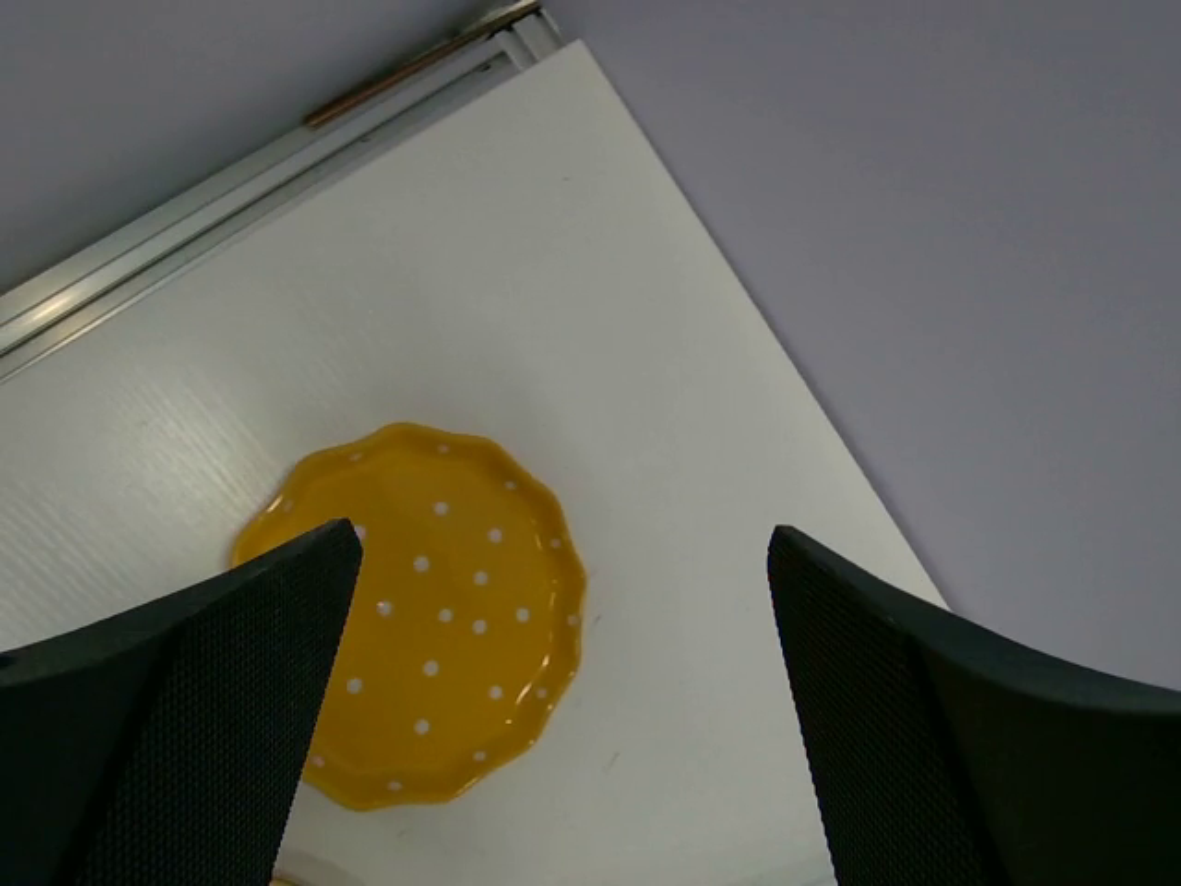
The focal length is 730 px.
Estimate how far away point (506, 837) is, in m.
0.406
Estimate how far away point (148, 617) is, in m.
0.092
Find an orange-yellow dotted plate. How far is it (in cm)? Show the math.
Location: (456, 659)
Opposite edges: (365, 438), (478, 777)
Size in pixels = sqrt((478 - 365)^2 + (777 - 438)^2) = 357 px
Actual size ≈ 19.4 cm
Depth = focal length * actual size / size in pixels = 730 * 19.4 / 357 = 39.7 cm
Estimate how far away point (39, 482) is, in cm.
31.3
